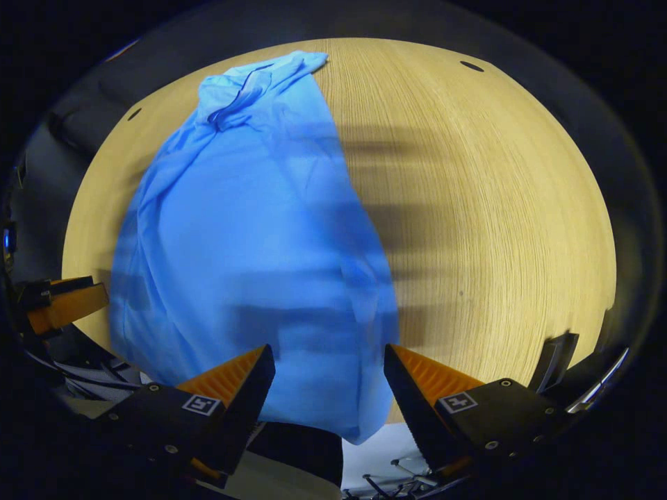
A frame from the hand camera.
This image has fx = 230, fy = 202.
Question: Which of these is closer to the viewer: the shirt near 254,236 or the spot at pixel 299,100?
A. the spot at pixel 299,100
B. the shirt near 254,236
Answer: B.

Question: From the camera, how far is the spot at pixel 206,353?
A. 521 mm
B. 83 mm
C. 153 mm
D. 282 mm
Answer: C.

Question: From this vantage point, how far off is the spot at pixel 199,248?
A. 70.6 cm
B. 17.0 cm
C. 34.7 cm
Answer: B.

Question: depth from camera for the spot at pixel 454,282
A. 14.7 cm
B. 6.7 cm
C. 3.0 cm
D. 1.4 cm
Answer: A.

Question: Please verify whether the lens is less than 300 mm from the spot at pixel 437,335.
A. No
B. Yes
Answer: B.

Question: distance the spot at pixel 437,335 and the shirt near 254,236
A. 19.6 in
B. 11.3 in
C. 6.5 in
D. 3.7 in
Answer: C.

